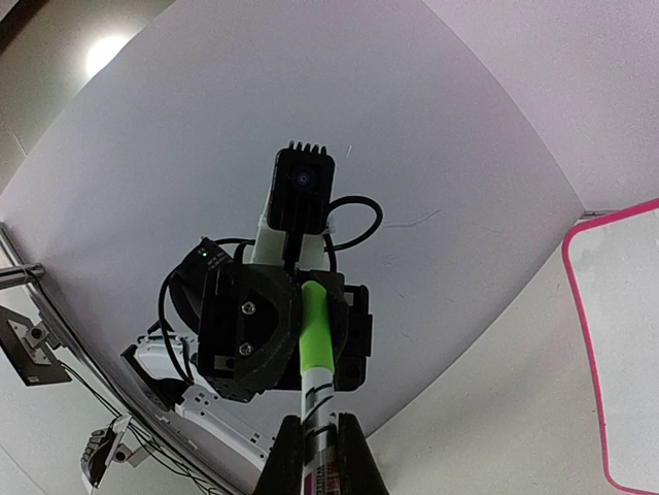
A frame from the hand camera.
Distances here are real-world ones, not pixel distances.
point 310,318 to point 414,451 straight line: 0.542 m
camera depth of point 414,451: 0.532 m
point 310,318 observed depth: 0.130 m
